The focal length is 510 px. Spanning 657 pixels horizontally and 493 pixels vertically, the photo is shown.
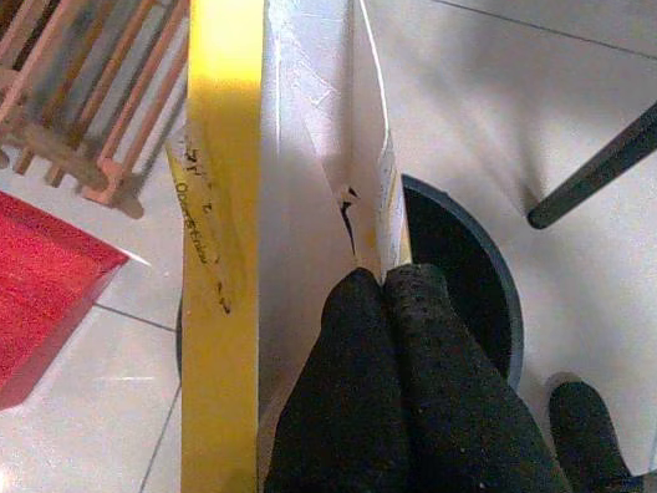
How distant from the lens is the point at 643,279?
597 mm

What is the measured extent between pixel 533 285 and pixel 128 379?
503mm

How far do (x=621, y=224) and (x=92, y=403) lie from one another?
68.4 centimetres

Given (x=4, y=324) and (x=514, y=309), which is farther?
(x=4, y=324)

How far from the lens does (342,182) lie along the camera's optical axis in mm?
148

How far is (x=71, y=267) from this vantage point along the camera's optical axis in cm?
62.9

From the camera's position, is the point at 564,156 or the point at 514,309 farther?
the point at 564,156

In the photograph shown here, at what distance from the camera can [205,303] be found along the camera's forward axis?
0.250 ft

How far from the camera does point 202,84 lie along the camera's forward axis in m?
0.079

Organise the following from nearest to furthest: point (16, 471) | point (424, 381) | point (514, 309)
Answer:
1. point (424, 381)
2. point (514, 309)
3. point (16, 471)

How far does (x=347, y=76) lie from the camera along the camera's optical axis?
13.2 cm

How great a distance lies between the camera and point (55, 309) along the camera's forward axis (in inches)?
24.56

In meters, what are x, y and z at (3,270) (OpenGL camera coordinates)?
(-0.400, -0.030, -0.630)

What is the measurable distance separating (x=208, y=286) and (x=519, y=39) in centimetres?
71.2

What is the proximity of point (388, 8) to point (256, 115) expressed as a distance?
68.2 centimetres

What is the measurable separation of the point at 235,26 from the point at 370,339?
0.177 ft

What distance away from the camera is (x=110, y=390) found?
0.612 meters

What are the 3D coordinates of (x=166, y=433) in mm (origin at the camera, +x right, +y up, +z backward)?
(-193, -224, -601)

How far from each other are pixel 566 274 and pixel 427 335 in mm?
601

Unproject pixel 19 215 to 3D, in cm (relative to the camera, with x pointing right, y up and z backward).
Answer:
(-38.4, 3.8, -63.7)

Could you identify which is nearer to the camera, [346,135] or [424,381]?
[424,381]

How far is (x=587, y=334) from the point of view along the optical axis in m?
0.586

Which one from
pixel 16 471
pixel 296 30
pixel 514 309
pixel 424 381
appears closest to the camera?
pixel 424 381
